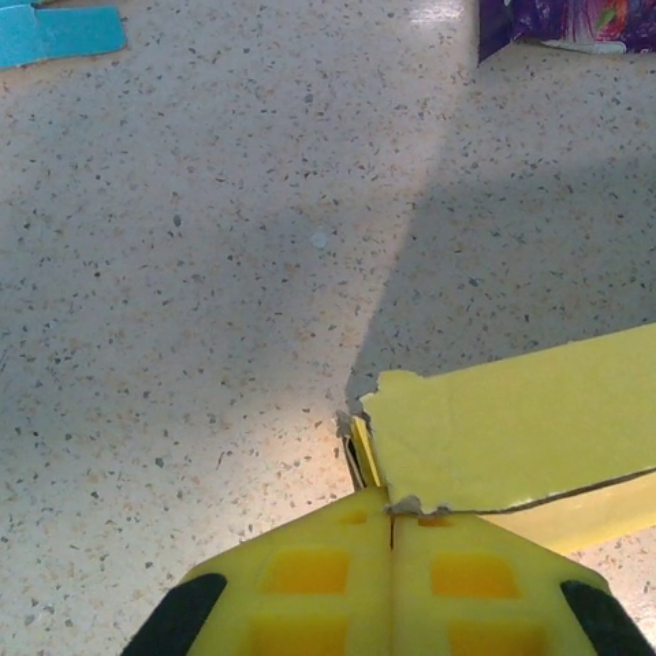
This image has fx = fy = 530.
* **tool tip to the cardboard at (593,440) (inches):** 1.5
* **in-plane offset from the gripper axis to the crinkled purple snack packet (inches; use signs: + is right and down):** [3.7, -3.4]
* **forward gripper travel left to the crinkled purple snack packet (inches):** 8.8
